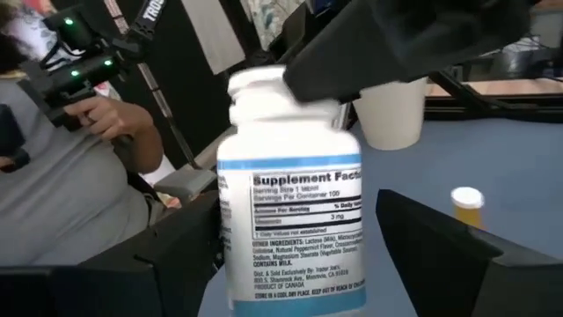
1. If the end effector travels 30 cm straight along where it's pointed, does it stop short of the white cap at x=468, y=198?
no
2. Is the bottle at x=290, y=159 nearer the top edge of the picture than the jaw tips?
yes
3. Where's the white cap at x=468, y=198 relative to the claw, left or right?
right
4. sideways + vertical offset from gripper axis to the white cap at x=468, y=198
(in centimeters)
right 18.0 cm, down 8.4 cm
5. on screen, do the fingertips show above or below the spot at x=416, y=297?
above
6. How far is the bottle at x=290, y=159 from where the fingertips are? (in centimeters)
2.9 cm
